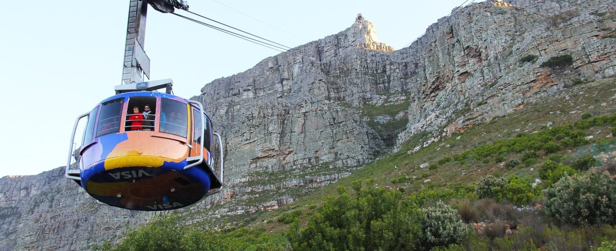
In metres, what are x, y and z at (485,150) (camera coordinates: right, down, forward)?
(13.50, 1.92, 29.81)

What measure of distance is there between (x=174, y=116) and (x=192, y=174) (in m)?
1.64

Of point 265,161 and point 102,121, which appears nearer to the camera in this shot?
point 102,121

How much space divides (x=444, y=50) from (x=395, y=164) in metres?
24.1

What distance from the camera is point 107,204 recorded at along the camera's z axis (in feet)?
38.7

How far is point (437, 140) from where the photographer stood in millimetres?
43906

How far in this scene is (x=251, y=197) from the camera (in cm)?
6169

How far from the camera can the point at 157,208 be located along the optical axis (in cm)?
1193

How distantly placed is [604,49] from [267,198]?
145 feet

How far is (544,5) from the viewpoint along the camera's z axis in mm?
55406

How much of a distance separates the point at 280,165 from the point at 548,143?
174 feet

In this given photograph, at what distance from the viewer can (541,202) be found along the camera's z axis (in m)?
13.0

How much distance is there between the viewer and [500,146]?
29203 mm

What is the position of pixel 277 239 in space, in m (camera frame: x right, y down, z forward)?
(-1.66, 6.33, 21.73)

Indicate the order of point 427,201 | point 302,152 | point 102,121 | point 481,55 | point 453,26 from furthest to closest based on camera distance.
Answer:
point 302,152
point 453,26
point 481,55
point 427,201
point 102,121

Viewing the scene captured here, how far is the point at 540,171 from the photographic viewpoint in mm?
18578

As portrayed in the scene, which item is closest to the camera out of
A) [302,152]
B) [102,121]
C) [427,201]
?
[102,121]

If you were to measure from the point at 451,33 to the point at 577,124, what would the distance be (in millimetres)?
34874

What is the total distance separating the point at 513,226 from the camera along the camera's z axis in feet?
38.4

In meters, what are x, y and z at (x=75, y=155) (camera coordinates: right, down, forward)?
(-6.42, 0.82, 10.84)

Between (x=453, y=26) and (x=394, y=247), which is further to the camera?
(x=453, y=26)

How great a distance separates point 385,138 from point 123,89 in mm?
62956

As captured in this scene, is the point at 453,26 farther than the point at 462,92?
Yes
